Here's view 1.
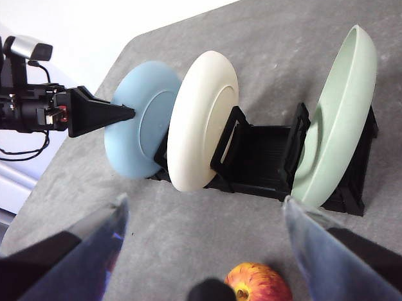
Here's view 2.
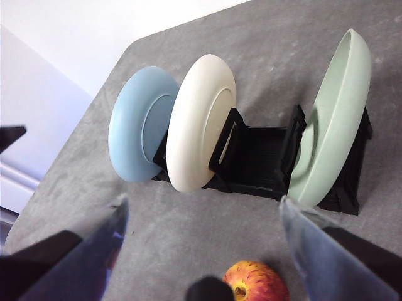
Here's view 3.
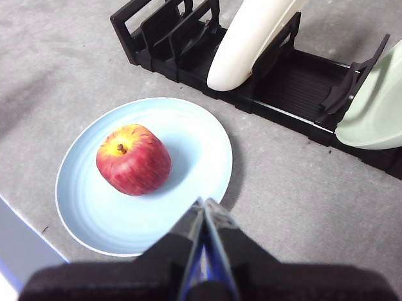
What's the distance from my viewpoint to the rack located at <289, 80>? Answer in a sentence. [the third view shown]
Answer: Relative to the camera, the rack located at <289, 80> sits at a depth of 38.0 cm.
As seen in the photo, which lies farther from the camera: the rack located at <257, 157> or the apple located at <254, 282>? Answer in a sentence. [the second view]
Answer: Between the rack located at <257, 157> and the apple located at <254, 282>, the one lying at greater depth is the rack.
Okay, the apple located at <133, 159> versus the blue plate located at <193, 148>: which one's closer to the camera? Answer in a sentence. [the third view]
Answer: For the apple located at <133, 159> versus the blue plate located at <193, 148>, closer to the camera is the apple.
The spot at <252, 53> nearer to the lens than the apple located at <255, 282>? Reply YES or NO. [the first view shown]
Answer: NO
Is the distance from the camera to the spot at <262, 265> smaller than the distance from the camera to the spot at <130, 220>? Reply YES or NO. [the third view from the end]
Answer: YES
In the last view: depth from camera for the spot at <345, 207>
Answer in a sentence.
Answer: Along the camera's viewing axis, the spot at <345, 207> is 28.8 cm out.
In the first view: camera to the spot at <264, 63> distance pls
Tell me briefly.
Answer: The depth of the spot at <264, 63> is 55.6 cm.
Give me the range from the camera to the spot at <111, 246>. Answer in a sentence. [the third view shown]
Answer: The spot at <111, 246> has a depth from the camera of 28.8 cm.
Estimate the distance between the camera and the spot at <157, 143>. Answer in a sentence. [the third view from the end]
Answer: As far as I can tell, the spot at <157, 143> is 46.6 cm from the camera.
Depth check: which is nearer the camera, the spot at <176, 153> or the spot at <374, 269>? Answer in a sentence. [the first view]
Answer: In the comparison between the spot at <176, 153> and the spot at <374, 269>, the closer to the camera is the spot at <374, 269>.
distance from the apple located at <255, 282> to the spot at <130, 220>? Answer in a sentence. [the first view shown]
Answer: The Euclidean distance from the apple located at <255, 282> to the spot at <130, 220> measures 30.6 cm.
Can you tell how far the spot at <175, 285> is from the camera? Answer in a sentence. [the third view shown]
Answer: The distance from the camera to the spot at <175, 285> comes out to 6.4 cm.
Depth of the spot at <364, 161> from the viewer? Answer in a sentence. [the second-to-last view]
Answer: Looking through the camera, the spot at <364, 161> is about 35.5 cm away.
